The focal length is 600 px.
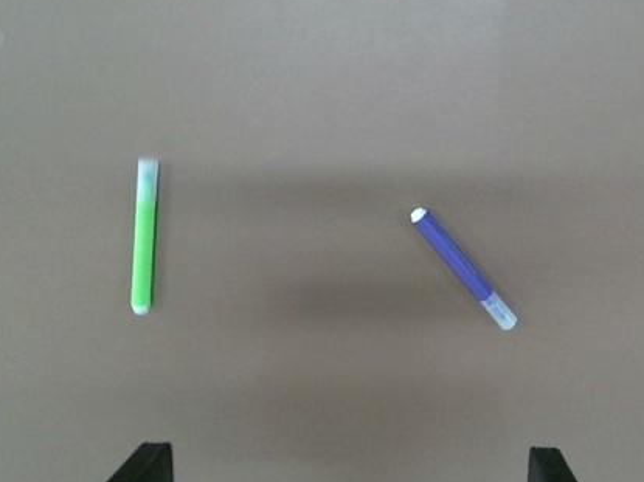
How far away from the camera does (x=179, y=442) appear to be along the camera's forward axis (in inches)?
22.81

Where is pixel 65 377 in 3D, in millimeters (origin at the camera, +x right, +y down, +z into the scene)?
(-229, 123, 572)

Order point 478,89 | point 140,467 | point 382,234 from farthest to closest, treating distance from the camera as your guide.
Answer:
point 382,234 > point 478,89 > point 140,467

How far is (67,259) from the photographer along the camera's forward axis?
53.9cm

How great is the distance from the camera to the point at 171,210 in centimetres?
51.6

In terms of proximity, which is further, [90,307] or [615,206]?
[90,307]

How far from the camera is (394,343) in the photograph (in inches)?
20.82

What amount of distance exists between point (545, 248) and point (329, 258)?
18.2 centimetres

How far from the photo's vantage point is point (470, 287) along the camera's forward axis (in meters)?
0.50

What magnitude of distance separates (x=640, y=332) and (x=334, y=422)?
0.939 feet

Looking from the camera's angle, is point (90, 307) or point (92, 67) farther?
point (90, 307)

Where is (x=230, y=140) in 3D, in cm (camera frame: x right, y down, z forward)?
(-7.2, -8.1, 49.4)

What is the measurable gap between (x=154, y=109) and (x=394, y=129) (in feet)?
0.63

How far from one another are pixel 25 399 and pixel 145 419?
11.0 cm

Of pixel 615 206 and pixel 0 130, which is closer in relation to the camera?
pixel 615 206

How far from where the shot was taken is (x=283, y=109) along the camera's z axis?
483 mm

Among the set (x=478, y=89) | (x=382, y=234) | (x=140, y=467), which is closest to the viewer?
(x=140, y=467)

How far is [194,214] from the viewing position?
0.52 metres

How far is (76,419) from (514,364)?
1.326 ft

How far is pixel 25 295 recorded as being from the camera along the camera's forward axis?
55.2cm

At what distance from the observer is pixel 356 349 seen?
0.53m

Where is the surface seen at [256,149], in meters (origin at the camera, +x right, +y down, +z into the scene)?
(-0.051, -0.074, 0.494)

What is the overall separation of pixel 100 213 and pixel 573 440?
0.47 m
